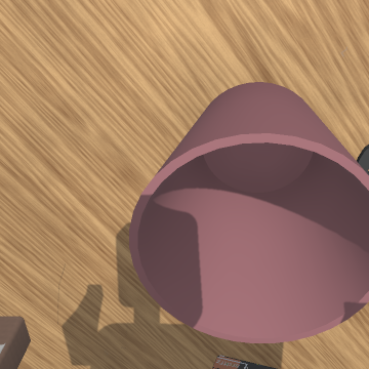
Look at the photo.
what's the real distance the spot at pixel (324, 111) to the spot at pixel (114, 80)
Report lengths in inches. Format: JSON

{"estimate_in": 4}

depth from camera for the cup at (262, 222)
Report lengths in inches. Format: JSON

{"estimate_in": 9}

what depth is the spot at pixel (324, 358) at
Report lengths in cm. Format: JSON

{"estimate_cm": 30}

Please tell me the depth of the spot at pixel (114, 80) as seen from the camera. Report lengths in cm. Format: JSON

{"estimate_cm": 22}

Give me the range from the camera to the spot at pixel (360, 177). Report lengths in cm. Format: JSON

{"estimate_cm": 13}

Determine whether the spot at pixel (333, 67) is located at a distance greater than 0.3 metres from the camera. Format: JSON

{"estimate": false}

